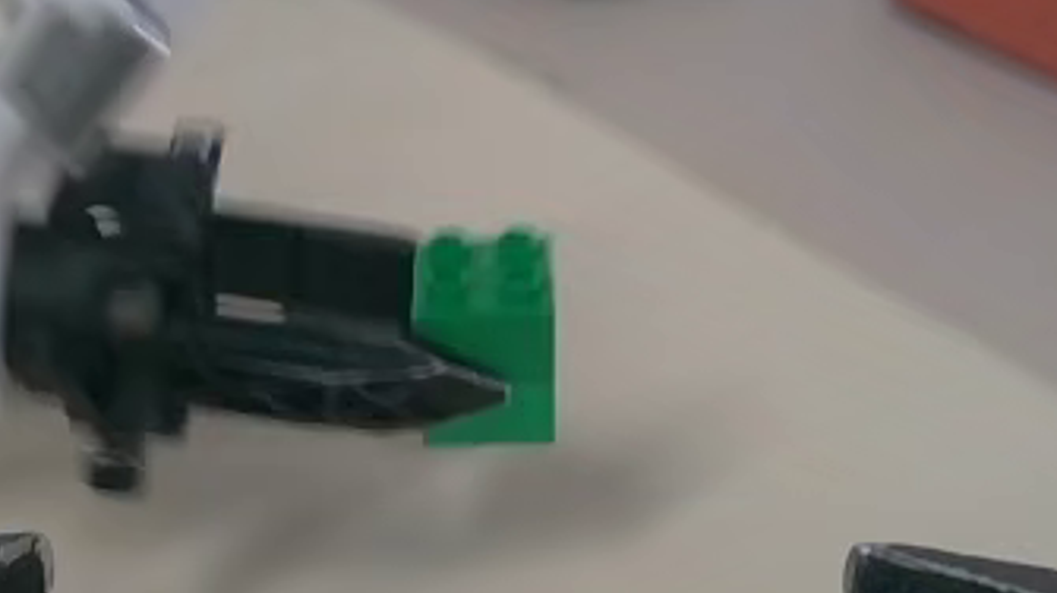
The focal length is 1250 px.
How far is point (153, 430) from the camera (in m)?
0.275
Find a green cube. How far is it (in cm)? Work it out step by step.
Position in the image: (490, 332)
Edge pixels: (418, 337), (553, 337)
Apparent span = 553 − 418 = 135 px
True span ≈ 3.1 cm
Depth = focal length × true span / apparent span = 1250 × 3.1 / 135 = 28.7 cm
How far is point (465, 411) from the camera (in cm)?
28.3
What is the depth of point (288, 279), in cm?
28.6
